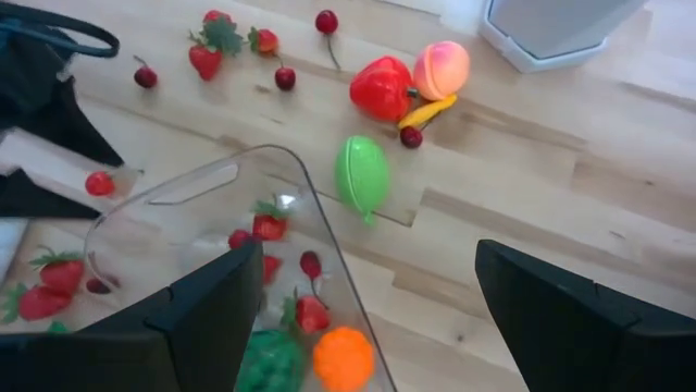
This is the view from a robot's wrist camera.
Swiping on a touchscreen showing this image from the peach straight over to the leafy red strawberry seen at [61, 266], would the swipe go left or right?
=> left
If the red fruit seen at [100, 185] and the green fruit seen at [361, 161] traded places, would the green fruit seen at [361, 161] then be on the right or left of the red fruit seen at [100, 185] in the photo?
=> left
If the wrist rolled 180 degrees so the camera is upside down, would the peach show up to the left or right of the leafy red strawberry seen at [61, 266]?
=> left
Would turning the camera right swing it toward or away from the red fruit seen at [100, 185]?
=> away from
